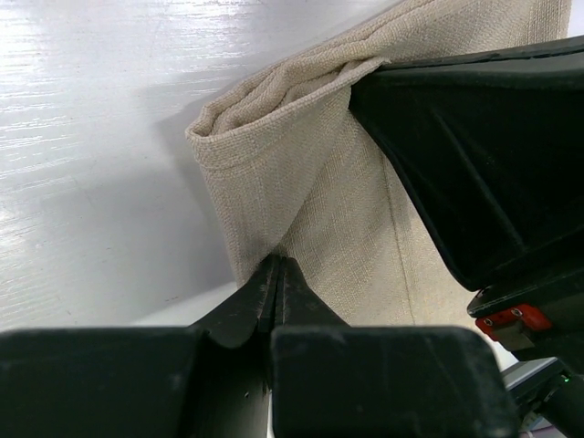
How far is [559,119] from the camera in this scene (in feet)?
0.246

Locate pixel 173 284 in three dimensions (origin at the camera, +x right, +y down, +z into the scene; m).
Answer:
(-0.047, 0.023, 0.139)

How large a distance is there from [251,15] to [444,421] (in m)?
0.117

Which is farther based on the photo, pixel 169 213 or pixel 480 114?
pixel 169 213

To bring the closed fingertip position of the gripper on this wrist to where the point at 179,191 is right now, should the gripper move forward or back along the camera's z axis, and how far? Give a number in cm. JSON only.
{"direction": "back", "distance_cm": 2.6}

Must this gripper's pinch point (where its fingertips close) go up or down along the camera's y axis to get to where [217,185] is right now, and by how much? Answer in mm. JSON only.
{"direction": "up", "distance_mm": 29}

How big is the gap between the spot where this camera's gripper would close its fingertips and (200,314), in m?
0.041

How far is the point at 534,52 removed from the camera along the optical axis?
0.089 metres

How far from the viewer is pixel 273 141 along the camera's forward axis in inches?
4.57

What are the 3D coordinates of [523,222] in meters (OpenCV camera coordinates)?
(0.058, -0.001, 0.089)

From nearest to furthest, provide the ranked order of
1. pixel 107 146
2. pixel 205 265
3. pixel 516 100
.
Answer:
pixel 516 100 → pixel 107 146 → pixel 205 265

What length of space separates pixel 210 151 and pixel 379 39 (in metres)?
0.070

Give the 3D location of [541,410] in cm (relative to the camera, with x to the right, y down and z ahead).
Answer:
(28.4, 21.4, 40.6)

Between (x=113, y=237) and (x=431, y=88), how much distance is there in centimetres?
11.1

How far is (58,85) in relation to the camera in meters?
0.096

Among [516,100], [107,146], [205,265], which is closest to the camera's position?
[516,100]

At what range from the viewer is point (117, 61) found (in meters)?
0.099

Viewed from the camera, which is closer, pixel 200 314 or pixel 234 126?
pixel 234 126

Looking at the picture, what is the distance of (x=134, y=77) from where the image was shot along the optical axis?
103mm

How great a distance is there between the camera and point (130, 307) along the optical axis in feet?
0.444

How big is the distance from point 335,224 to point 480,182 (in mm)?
70

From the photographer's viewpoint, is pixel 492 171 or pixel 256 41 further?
pixel 256 41

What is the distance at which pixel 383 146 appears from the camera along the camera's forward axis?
12.4cm

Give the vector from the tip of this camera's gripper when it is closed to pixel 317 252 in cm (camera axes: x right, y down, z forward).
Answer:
(1.6, -0.4, 0.9)

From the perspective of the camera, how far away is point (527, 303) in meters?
0.085

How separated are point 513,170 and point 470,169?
0.036ft

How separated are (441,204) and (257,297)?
0.062m
